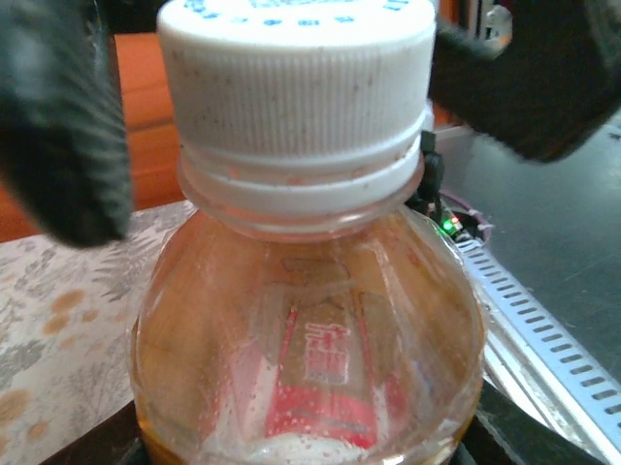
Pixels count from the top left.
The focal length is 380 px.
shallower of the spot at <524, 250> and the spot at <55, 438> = the spot at <55, 438>
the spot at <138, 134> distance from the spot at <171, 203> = 4.9 in
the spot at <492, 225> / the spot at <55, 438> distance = 19.7 in
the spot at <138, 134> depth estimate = 24.5 in
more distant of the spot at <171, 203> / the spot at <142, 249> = the spot at <171, 203>
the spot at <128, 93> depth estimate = 23.1 in
